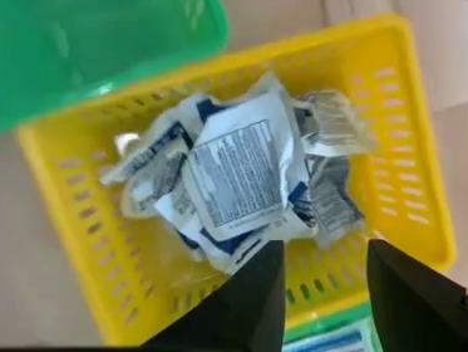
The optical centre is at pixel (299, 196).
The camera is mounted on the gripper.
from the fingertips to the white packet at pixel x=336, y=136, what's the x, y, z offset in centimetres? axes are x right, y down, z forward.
(0.9, -4.6, 8.9)
